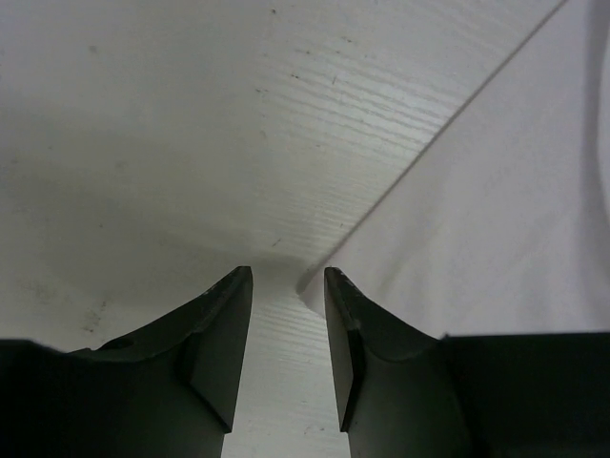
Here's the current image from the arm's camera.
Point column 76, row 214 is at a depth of 14.6 cm.
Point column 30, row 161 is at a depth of 13.9 cm.
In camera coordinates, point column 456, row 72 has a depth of 15.9 cm.
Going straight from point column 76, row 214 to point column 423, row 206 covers 14.8 cm.
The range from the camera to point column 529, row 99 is 16.8 cm.
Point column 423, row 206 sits 17.1 cm from the camera.
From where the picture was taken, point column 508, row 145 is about 17.1 cm away.
